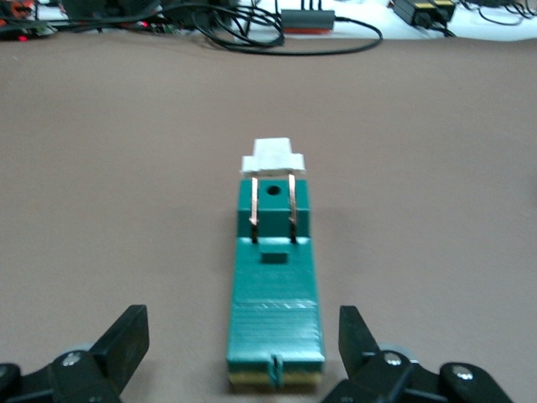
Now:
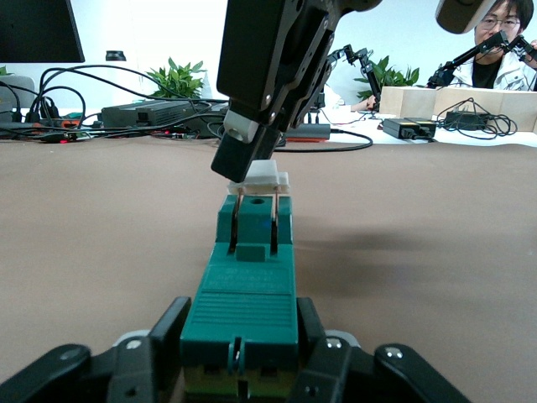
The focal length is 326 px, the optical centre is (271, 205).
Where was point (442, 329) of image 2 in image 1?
[440, 306]
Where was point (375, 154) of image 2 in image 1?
[385, 58]
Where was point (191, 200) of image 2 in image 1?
[192, 139]
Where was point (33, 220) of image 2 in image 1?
[31, 175]
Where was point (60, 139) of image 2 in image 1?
[18, 35]
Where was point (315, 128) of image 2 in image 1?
[316, 17]
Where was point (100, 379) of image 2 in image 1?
on the gripper
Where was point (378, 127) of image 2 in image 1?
[389, 4]
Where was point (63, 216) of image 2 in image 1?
[61, 167]
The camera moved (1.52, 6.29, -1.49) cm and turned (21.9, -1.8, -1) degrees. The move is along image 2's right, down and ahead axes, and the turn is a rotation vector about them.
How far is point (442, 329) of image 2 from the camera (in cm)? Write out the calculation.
In image 1: (440, 306)
Lens distortion: small
With the camera's turn undone = (440, 306) rotated by (-21.9, 1.8, 1) degrees = (492, 478)
Shift in y = 478 - 329 = 149 px
Pixels from centre = 478 - 205 = 273 px
Depth = (focal length * move down - pixels from centre * move ahead) / shift = (326 * 6.29 - 273 * (-1.49)) / 149 = (2050.54 - (-406.77)) / 149 = 2457.31 / 149 = 16.5 cm
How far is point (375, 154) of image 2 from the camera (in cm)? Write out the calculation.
In image 1: (385, 58)
Lens distortion: small
With the camera's turn undone = (385, 58) rotated by (-21.9, 1.8, 1) degrees = (387, 193)
Shift in y = 193 - 154 = 39 px
Pixels from centre = 193 - 205 = -12 px
Depth = (focal length * move down - pixels from centre * move ahead) / shift = (326 * 6.29 - (-12) * (-1.49)) / 39 = (2050.54 - 17.88) / 39 = 2032.66 / 39 = 52.1 cm
